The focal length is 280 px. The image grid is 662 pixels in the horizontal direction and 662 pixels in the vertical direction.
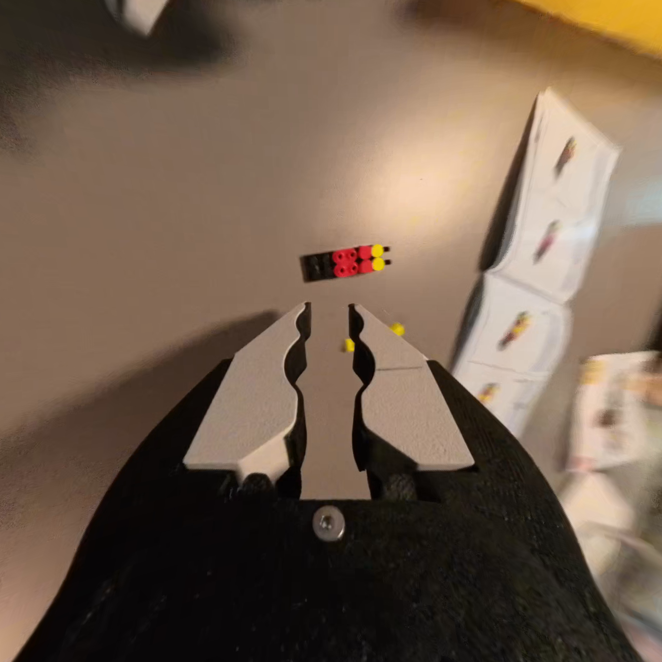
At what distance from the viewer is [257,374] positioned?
0.090m

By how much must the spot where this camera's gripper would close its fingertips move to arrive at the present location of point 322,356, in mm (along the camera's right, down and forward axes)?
(-6, 30, 32)

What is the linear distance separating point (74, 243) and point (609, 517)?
2.032 feet

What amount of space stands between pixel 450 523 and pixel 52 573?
0.763ft

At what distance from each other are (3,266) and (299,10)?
184 millimetres

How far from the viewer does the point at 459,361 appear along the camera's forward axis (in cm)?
21.9

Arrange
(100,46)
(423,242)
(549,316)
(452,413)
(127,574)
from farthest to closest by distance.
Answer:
(549,316) > (423,242) > (100,46) > (452,413) > (127,574)

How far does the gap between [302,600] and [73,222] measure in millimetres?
168

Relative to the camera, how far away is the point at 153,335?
14.9 cm

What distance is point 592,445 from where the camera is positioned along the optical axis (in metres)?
0.306

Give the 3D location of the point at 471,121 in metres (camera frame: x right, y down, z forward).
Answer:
(0.093, -0.139, 0.184)

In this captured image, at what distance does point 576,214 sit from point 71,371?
1.180 ft

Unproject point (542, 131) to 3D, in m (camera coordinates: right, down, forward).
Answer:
(0.152, -0.143, 0.199)

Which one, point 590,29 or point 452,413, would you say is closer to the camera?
point 452,413

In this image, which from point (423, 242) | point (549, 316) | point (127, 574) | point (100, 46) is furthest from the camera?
point (549, 316)

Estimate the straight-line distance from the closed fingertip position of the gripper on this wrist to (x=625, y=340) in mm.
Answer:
355

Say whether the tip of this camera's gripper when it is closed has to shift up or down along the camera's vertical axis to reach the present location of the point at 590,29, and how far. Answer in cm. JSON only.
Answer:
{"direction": "up", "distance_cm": 20.3}

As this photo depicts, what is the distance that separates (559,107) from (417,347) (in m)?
0.204

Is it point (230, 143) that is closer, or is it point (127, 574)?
point (127, 574)

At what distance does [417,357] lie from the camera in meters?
0.097

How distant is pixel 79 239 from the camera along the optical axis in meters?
0.129

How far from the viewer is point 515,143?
200 millimetres

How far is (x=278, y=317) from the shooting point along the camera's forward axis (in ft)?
0.556

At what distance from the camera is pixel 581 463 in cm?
30.3

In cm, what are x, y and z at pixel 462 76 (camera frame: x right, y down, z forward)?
(8.3, -16.0, 17.5)

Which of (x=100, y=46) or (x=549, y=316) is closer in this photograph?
(x=100, y=46)

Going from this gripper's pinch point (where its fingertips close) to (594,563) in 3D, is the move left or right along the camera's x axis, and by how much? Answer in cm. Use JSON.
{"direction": "right", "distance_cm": 36.7}
